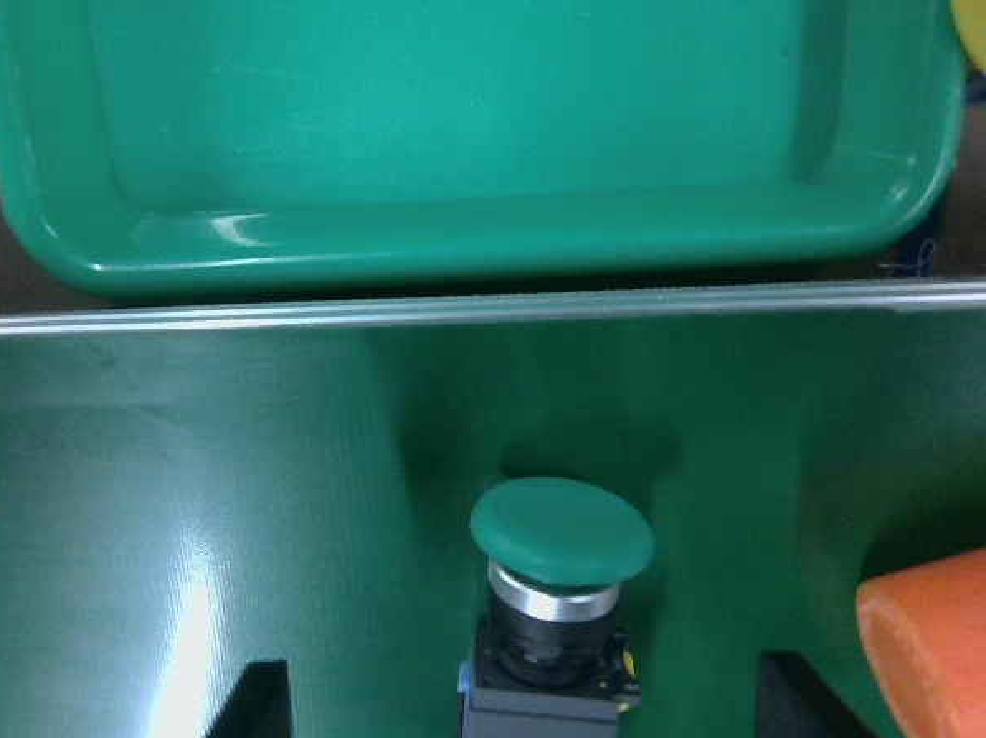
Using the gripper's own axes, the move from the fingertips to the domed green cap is 0.4 in to the right, 1.1 in up and 0.2 in forward.
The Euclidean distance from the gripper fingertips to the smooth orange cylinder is 3.3 in.
